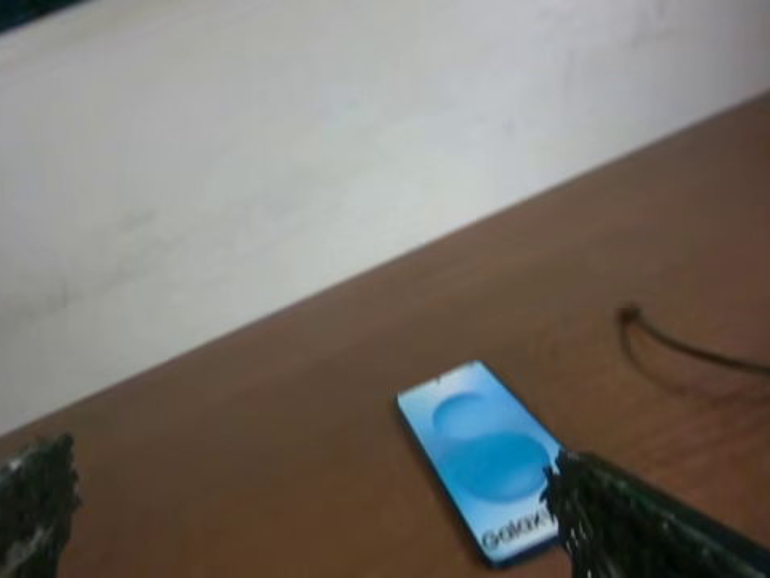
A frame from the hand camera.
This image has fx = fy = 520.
the phone, width
Use centimetres. A rough figure will do. 7 cm
How far does the camera sit from the phone? Use centimetres. A rough figure will do. 33 cm
